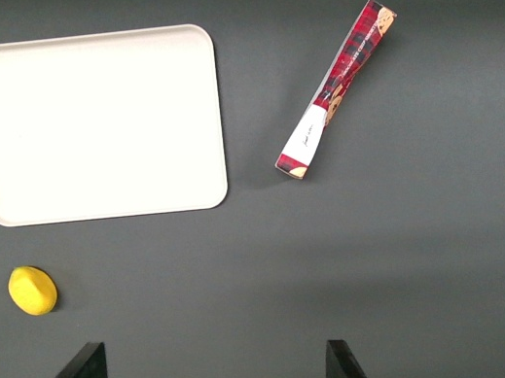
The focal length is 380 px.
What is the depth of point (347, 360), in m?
0.127
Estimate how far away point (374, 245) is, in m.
0.601
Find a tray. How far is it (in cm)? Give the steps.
Pixel: (92, 126)
Endpoints: (81, 36), (100, 217)
Apparent size = √((100 − 81)² + (217 − 36)²) = 182 px
Real size ≈ 27.1 cm
Distance from the camera = focal length × real size ÷ apparent size = 380 × 27.1 ÷ 182 = 56.6 cm
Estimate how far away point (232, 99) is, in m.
0.564
